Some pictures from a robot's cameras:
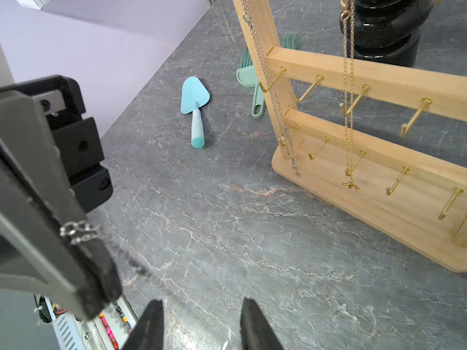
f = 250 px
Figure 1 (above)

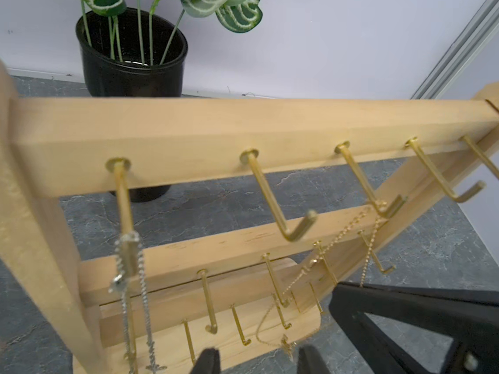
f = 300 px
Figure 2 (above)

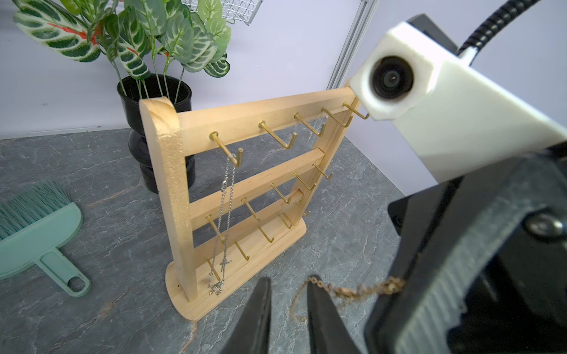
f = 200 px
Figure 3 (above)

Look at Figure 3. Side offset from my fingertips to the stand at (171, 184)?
left: 7.3 cm
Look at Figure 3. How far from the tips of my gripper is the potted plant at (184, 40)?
approx. 31.1 cm
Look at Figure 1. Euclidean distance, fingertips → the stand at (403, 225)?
approx. 29.8 cm
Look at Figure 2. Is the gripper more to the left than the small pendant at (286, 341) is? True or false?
true
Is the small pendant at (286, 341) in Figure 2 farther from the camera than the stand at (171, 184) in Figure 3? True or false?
true
